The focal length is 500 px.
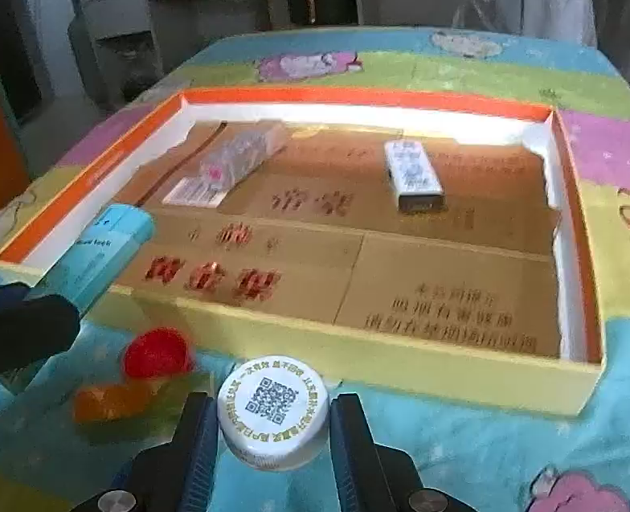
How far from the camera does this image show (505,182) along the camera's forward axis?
0.29 metres

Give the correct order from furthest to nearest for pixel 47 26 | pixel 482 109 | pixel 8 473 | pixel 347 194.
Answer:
pixel 47 26, pixel 482 109, pixel 347 194, pixel 8 473

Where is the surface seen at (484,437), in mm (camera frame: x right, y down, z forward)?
(65, 67, 170)

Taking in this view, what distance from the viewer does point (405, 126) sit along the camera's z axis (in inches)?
13.98

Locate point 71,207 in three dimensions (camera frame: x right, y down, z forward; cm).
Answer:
(-15.6, -3.3, 29.2)

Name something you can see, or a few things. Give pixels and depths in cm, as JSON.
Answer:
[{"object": "round white bottle cap", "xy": [272, 412], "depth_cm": 11.8}]

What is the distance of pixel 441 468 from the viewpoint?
0.536 ft

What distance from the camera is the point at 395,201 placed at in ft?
0.92

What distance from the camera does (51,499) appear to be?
162 mm

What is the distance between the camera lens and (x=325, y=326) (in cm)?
18.0

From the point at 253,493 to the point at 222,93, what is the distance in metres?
0.32

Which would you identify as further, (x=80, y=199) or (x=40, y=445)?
(x=80, y=199)

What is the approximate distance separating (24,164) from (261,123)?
21.9 centimetres

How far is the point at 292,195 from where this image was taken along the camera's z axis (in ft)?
0.97

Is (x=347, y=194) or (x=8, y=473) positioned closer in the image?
(x=8, y=473)

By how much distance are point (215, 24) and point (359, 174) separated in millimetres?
1951

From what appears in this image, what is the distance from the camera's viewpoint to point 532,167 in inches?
11.83

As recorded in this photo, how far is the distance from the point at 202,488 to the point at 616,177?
13.13 inches
